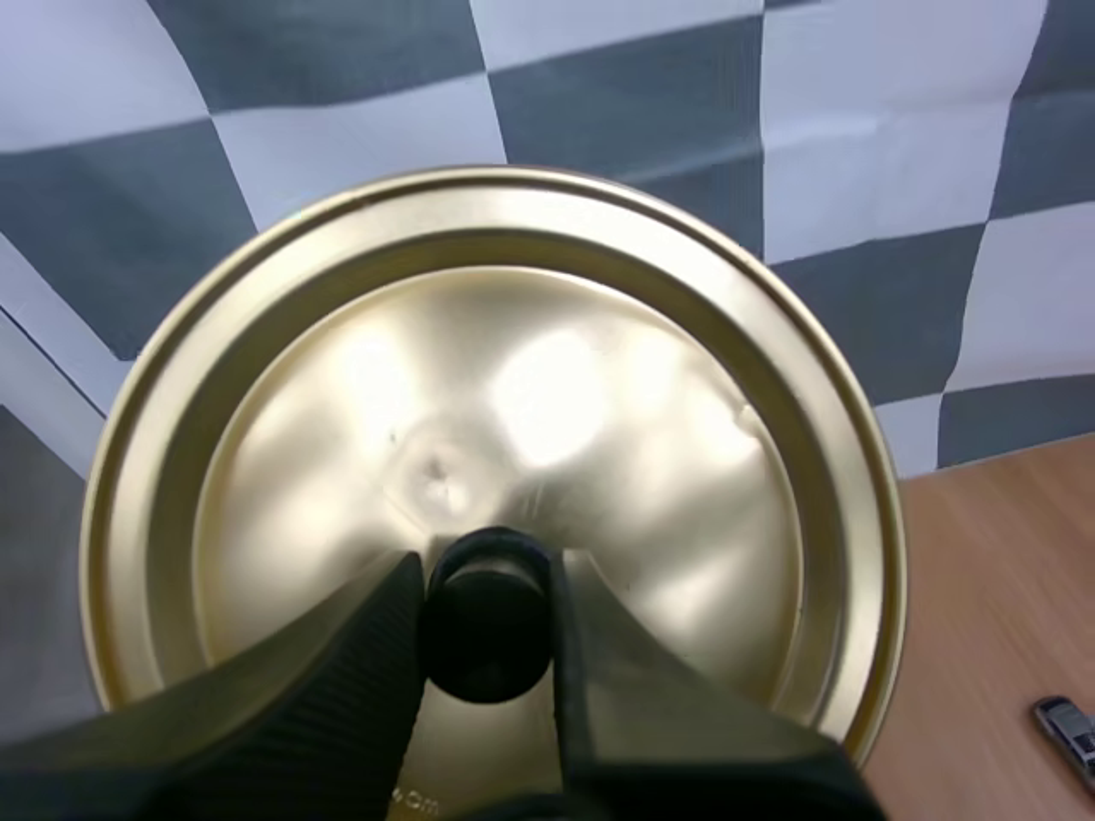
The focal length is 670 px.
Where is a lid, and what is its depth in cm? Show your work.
Pixel: (447, 354)
Edges: (109, 422), (893, 479)
Span in the image = √((893 - 109)² + (479 - 422)²) = 786 px
Actual span ≈ 16.4 cm
Depth = focal length · actual span / span in the image = 670 · 16.4 / 786 = 14.0 cm
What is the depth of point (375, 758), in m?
0.094
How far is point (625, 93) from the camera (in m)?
0.379
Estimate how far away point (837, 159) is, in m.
0.420
